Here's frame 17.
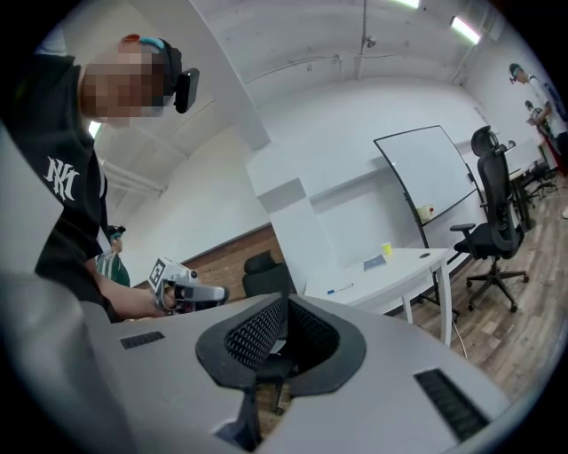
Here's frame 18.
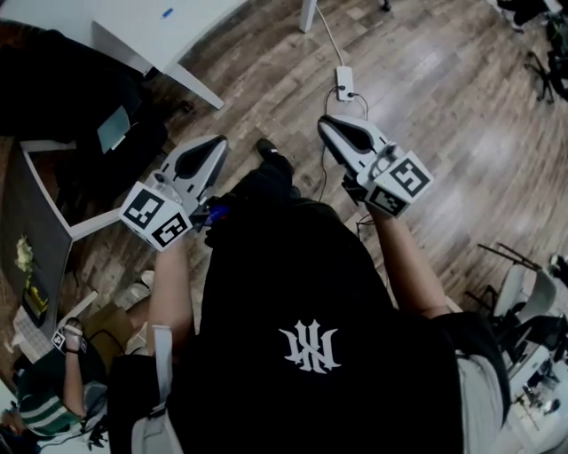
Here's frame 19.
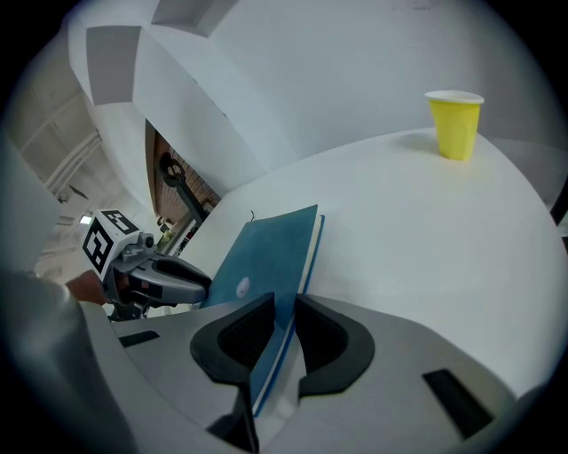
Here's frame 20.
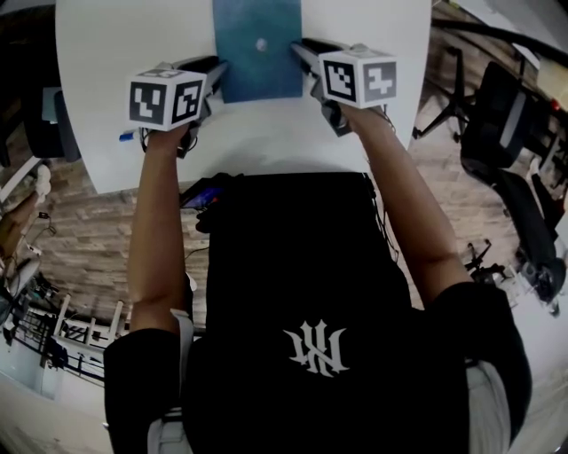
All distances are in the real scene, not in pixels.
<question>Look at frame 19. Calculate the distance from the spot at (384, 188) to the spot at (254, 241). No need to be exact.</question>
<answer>Approximately 17 cm</answer>
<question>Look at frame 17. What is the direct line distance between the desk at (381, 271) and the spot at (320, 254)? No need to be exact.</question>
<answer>Approximately 54 cm</answer>
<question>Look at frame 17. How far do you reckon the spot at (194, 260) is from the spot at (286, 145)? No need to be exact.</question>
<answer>Approximately 190 cm</answer>
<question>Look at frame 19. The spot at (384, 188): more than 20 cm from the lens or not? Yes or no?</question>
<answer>No</answer>
